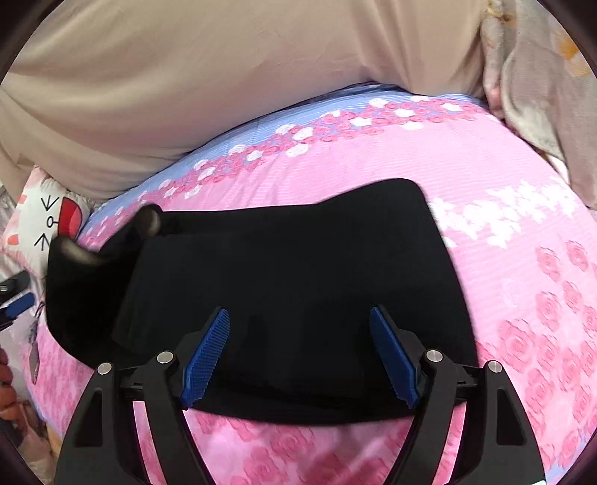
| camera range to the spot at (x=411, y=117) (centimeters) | 31 |
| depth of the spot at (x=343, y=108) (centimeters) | 38 |
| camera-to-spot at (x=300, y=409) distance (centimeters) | 11 |
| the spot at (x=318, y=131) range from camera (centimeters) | 35 |
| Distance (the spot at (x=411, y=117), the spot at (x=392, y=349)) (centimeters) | 39 |
